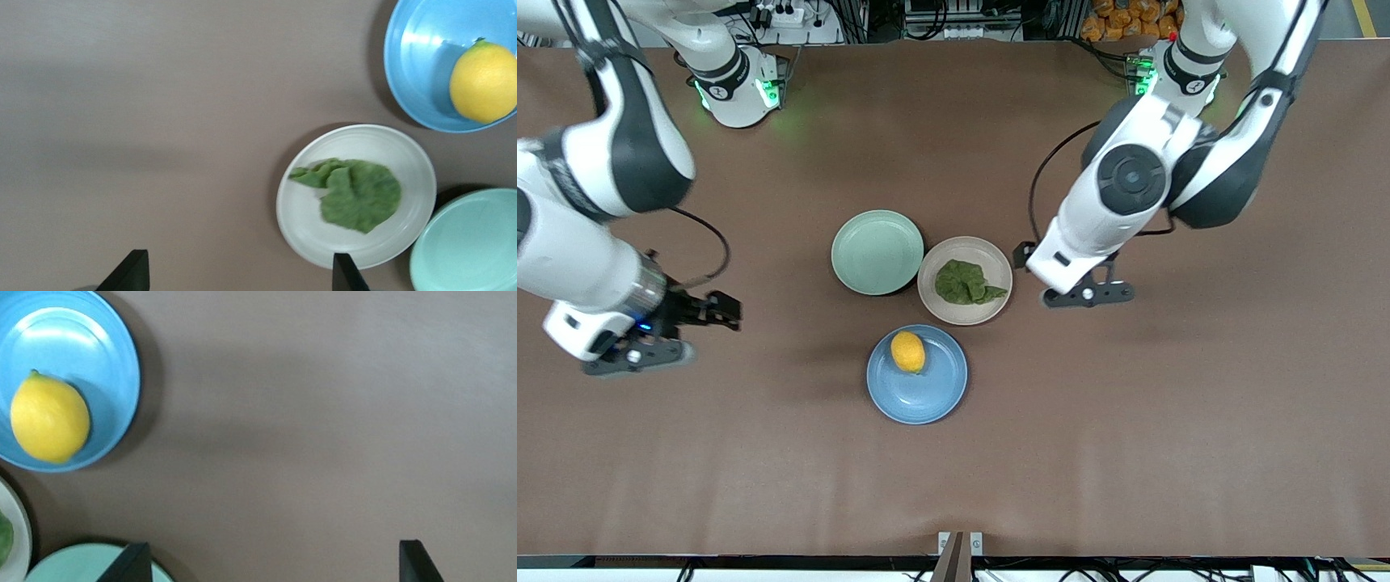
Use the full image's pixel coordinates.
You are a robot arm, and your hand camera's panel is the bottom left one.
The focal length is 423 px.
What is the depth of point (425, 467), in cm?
42.1
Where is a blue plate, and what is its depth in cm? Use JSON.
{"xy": [56, 321], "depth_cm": 43.2}
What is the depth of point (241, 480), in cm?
43.6
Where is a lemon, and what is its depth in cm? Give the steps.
Location: (49, 418)
Edge pixels: (34, 456), (64, 382)
Apparent size = sqrt((64 - 34)^2 + (456 - 382)^2) = 80 px
Physical size: about 7.4 cm
Distance from the camera = focal length * physical size / apparent size = 423 * 7.4 / 80 = 39.1 cm
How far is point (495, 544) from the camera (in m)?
0.42
